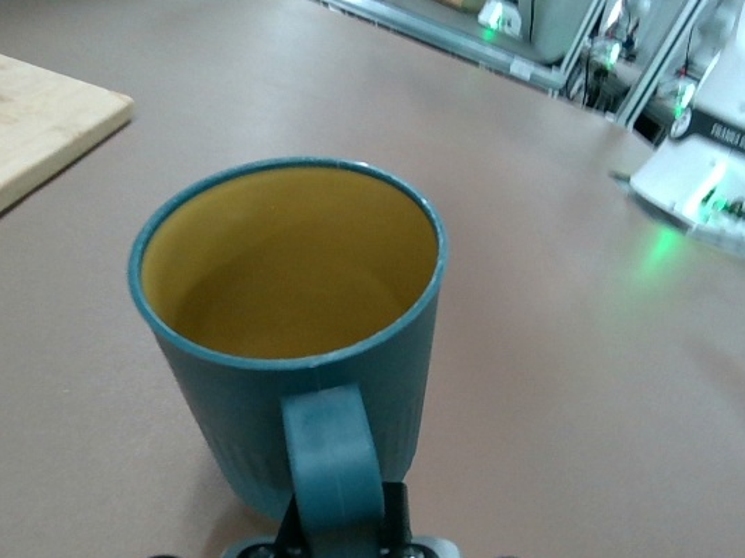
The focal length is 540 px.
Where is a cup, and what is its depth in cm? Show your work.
Location: (287, 274)
Edges: (248, 504), (304, 158)
Size in pixels = √((304 - 248)² + (504 - 158)²) = 351 px
Physical size ≈ 10.4 cm
Distance = focal length × physical size / size in pixels = 540 × 10.4 / 351 = 16.0 cm
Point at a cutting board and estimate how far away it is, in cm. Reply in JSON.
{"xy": [41, 118], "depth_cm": 37.2}
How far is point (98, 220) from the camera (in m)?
0.330
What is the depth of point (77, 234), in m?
0.313
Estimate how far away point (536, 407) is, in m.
0.329
